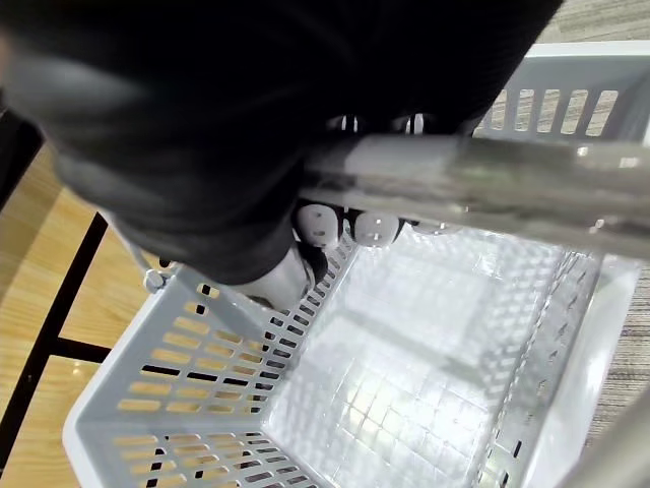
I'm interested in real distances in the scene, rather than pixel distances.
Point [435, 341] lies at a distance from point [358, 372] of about 9cm.
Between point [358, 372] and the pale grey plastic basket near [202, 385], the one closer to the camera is the pale grey plastic basket near [202, 385].
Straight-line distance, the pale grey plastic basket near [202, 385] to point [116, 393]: 7cm.
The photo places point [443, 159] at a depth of 6cm.
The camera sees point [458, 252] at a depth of 34cm.
